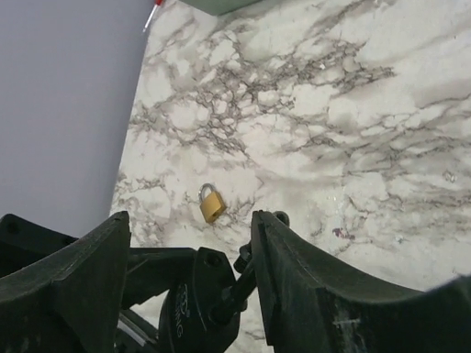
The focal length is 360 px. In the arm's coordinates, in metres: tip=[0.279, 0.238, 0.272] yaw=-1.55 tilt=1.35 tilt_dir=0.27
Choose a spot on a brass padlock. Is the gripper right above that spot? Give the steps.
Brass padlock: at (213, 206)
Going straight down, the gripper lands at: (422, 263)
Error right in the image ≈ -0.246 m
Error up in the image ≈ 0.102 m
Image right, in the arm's axes = (cos(yaw), sin(yaw)) = (cos(-1.55), sin(-1.55)) = (0.021, -1.000)
Image up, in the arm's axes = (-sin(yaw), cos(yaw)) = (1.000, 0.021)
Move = error right × image right + error up × image up = -0.246 × (0.021, -1.000) + 0.102 × (1.000, 0.021) = (0.097, 0.248) m
Target = tip + move = (0.279, 0.238) + (0.097, 0.248) = (0.376, 0.486) m
Length of the move = √(0.097² + 0.248²) = 0.266 m
Lined up (within 0.02 m)? 0.266 ≥ 0.02, so no
